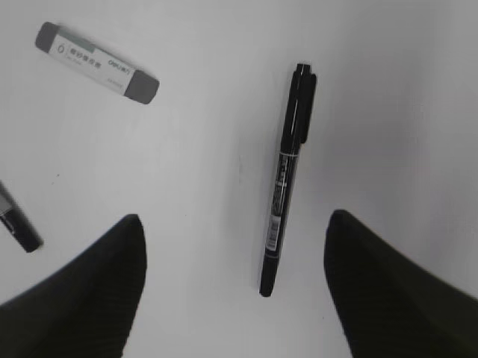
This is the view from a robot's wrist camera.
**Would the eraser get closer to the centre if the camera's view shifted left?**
yes

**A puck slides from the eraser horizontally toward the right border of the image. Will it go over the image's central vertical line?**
yes

